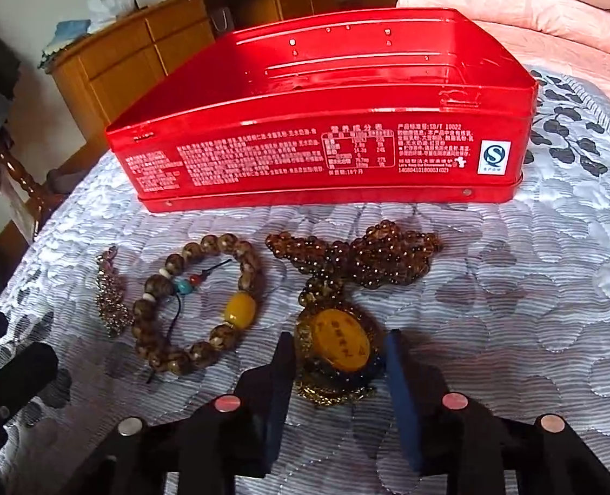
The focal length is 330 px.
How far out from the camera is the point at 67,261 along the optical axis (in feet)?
0.696

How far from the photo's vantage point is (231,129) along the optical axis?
0.156 m

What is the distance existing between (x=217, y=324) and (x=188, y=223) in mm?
84

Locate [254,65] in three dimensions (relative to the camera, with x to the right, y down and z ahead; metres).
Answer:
(-0.062, -0.208, 0.337)

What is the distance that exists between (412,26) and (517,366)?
1.062ft

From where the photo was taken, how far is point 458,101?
0.400 feet

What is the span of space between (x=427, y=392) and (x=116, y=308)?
0.162 meters

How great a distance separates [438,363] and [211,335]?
93mm

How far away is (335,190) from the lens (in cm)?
17.6

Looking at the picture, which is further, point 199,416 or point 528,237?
point 528,237

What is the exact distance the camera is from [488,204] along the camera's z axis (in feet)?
0.523

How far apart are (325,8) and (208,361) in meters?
2.914

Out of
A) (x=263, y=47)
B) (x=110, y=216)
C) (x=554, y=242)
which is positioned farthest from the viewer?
(x=263, y=47)

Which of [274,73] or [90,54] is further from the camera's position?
[90,54]

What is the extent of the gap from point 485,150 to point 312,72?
26.0 centimetres

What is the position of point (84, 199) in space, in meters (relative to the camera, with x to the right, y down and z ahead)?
(-0.217, -0.048, 0.271)

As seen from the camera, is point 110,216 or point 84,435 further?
point 110,216

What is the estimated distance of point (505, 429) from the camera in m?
0.063

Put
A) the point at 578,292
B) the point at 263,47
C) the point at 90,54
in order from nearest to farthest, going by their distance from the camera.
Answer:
the point at 578,292, the point at 263,47, the point at 90,54

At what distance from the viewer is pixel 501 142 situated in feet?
0.431

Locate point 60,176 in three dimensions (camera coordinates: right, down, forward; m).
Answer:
(-1.217, -0.351, 1.286)

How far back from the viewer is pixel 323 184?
0.568 feet

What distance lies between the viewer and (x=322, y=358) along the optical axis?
0.117m
